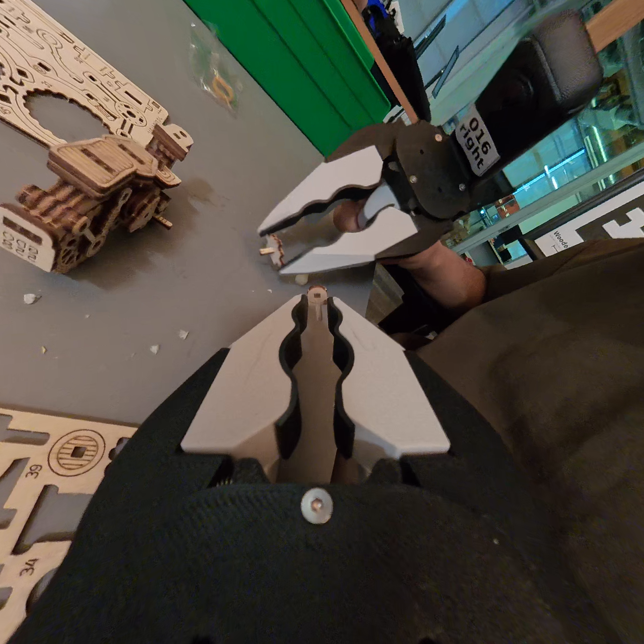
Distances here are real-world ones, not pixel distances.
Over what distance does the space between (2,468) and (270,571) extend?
0.09m

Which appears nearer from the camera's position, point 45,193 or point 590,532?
point 45,193

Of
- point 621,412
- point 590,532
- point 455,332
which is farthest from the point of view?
point 455,332

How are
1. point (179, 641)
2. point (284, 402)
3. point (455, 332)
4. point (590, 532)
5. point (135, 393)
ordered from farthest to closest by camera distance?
point (455, 332) > point (590, 532) > point (135, 393) > point (284, 402) > point (179, 641)

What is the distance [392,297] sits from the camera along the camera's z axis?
0.76m

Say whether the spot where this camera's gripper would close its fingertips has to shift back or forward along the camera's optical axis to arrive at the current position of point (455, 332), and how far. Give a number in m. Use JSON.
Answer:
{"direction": "forward", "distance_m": 0.143}

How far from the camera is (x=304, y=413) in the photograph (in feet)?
0.57

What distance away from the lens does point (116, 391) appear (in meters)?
0.11

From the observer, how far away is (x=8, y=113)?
115 mm

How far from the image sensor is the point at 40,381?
0.09m

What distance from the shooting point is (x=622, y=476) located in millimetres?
156

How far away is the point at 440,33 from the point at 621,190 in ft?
22.32

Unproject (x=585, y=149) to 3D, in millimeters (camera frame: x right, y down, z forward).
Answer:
(4089, -2682, 4199)

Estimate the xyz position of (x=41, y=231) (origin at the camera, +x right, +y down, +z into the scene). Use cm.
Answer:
(-8.0, -2.6, 7.7)

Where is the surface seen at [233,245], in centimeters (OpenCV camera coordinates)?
(-6.1, -5.3, 18.7)

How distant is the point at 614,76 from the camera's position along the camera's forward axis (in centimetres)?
344.2

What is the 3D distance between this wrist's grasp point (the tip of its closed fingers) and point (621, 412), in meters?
0.21

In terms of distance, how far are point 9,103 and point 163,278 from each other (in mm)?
93

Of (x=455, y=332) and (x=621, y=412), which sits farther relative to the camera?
(x=455, y=332)

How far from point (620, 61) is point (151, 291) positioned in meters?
5.61

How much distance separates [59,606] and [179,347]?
0.327 ft

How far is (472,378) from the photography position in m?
0.25

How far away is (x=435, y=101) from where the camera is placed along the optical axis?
487.1 cm

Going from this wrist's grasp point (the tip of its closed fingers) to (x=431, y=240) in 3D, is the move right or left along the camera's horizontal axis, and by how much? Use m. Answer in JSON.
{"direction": "right", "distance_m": 0.080}

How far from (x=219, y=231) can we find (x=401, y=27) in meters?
2.67

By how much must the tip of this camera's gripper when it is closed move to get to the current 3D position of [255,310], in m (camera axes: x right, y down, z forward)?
(-0.044, 0.007, 0.025)
